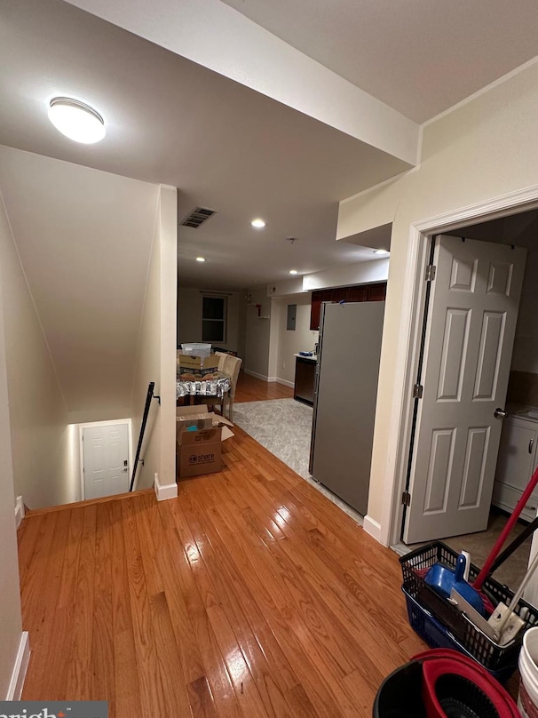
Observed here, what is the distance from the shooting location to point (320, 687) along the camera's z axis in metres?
1.15

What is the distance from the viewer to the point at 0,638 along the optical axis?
0.93m

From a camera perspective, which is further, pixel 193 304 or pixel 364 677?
pixel 193 304

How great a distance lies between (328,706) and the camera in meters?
1.10

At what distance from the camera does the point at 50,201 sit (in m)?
2.03

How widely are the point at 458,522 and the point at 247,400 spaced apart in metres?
3.93

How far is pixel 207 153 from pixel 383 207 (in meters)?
1.16

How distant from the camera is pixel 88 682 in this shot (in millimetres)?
1120

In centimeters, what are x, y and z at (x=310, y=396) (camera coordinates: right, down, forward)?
(76, 69, 543)

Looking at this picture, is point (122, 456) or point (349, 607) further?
point (122, 456)

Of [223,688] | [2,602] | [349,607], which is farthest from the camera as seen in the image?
[349,607]

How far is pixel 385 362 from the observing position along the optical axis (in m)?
1.97

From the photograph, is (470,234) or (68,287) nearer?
(470,234)

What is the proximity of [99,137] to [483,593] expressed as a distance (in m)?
2.86

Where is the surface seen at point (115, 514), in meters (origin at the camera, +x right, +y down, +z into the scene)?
(-1.13, 1.14, 2.17)

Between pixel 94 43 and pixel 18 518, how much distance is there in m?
2.64

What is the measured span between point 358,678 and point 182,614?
819 mm

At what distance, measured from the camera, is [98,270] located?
8.51 ft

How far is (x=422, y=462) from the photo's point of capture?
1.90 metres

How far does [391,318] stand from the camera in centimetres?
193

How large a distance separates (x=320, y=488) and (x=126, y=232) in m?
2.71

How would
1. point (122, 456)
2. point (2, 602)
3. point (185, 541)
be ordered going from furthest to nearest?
point (122, 456)
point (185, 541)
point (2, 602)

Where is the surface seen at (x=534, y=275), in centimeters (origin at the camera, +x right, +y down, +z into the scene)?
(219, -68, 245)
